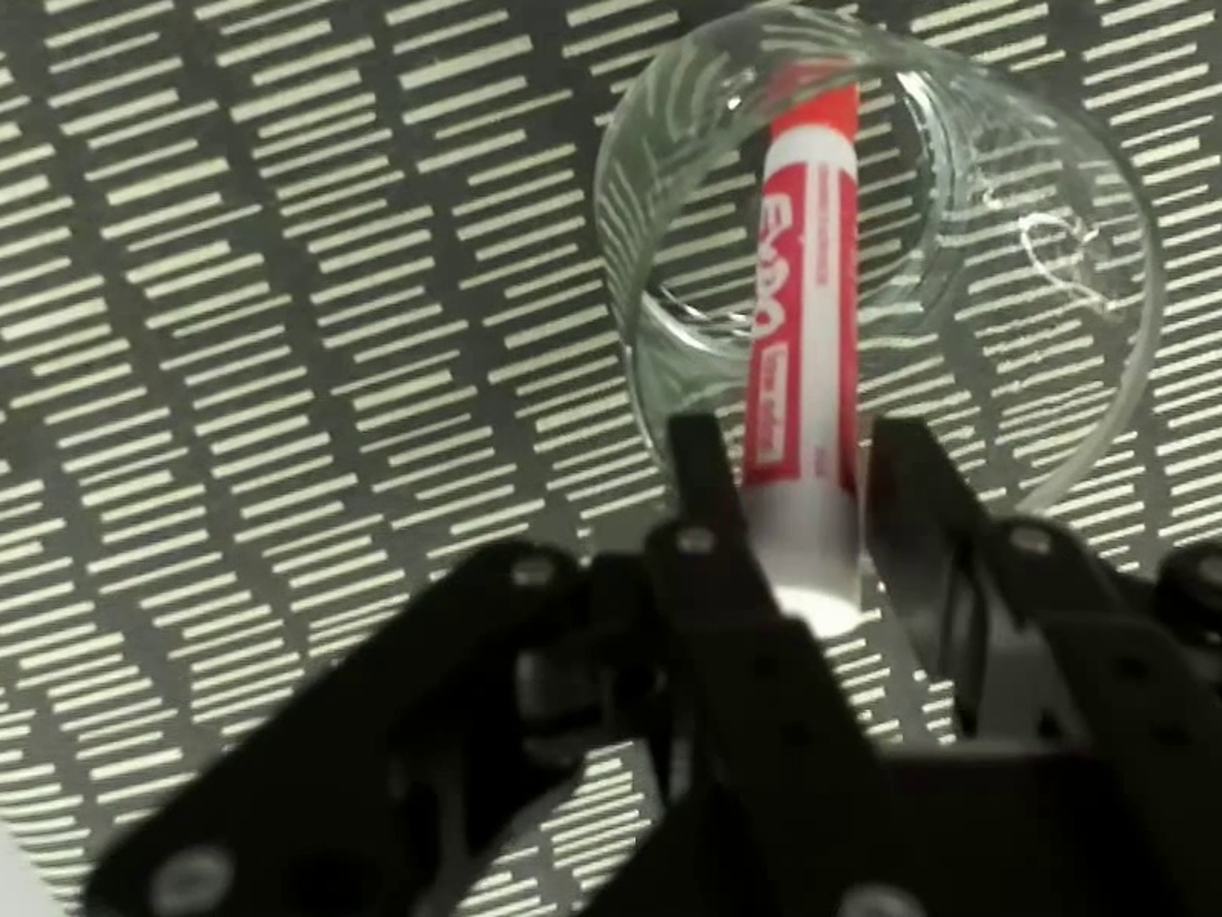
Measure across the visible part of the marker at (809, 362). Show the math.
Real span ≈ 1.7 cm
Opposite edges: (749, 363), (857, 362)
Span in the image = √((857 - 749)² + (363 - 362)²) = 108 px
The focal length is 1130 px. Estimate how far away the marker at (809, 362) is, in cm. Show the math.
Distance from the camera = focal length · real span / span in the image = 1130 · 1.7 / 108 = 17.8 cm
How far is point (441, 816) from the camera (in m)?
0.111
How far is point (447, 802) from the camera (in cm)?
11.3
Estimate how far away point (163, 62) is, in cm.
22.4
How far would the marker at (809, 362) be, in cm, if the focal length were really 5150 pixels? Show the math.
Distance from the camera = focal length · real span / span in the image = 5150 · 1.7 / 108 = 81.1 cm
